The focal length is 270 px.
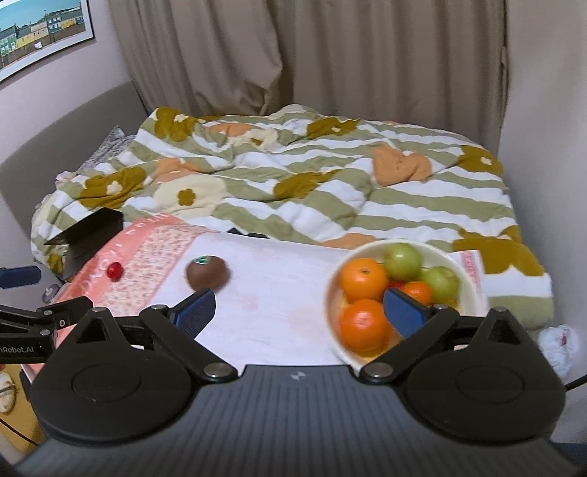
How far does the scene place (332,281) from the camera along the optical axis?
0.332m

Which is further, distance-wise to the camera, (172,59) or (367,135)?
(172,59)

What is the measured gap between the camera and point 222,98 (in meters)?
1.368

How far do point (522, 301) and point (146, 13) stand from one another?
6.727 feet

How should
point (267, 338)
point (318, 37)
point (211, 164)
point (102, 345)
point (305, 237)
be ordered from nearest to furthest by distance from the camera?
point (102, 345) → point (267, 338) → point (305, 237) → point (211, 164) → point (318, 37)

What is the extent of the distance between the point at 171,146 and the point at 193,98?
533mm

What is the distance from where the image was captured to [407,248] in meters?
0.328

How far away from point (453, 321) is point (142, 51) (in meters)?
1.930

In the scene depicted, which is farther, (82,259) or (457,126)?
(457,126)

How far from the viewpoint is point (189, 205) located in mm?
864

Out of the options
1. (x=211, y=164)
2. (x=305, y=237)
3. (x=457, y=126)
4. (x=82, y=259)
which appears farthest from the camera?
(x=457, y=126)

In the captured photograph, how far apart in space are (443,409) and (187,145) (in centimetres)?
121.4

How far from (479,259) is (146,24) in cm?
188.0

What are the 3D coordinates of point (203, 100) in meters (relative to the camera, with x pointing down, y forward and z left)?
(-0.722, 1.400, 0.540)

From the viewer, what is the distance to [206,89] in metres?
1.345

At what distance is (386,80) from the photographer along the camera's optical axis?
3.840ft

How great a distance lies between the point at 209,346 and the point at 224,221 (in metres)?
0.506

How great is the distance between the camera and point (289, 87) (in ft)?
4.375

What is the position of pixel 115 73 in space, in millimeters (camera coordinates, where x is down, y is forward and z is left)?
(-994, 1284, 1180)

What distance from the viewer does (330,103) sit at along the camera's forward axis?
137.7cm

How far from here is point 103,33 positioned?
109.2 cm

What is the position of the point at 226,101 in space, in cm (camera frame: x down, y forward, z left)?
(-69.0, 137.4, 38.8)

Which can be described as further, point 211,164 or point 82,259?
point 211,164
